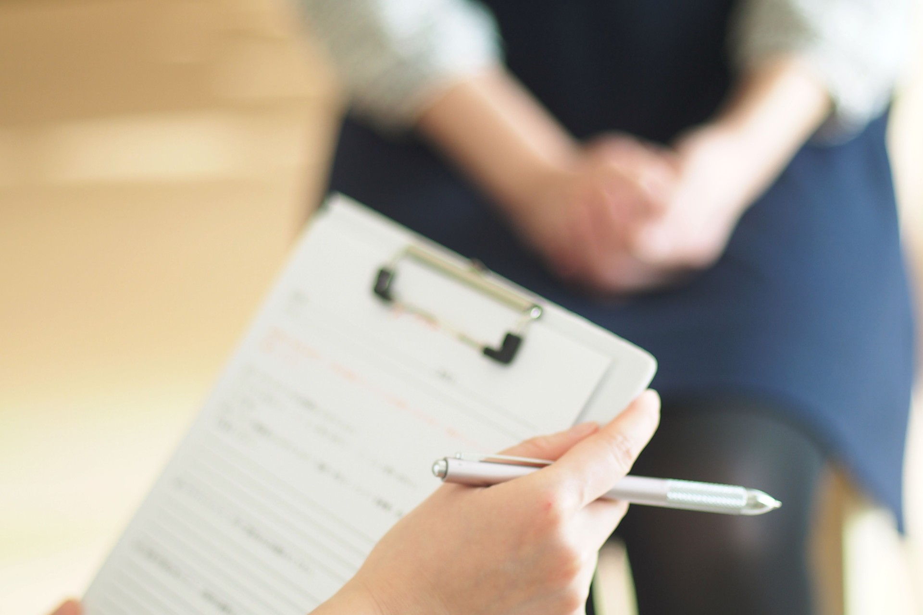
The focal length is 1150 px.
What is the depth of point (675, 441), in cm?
65.3
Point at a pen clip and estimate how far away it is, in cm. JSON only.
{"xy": [502, 459], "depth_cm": 47.8}
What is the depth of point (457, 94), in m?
0.791
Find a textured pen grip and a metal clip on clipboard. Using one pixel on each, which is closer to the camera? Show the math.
Textured pen grip: at (705, 496), depth ≈ 46.8 cm
Metal clip on clipboard: at (473, 282), depth ≈ 54.4 cm
Compare the depths: 46.8 < 54.4
Answer: textured pen grip
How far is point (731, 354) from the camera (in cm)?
65.3
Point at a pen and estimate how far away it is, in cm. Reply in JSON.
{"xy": [621, 489], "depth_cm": 46.7}
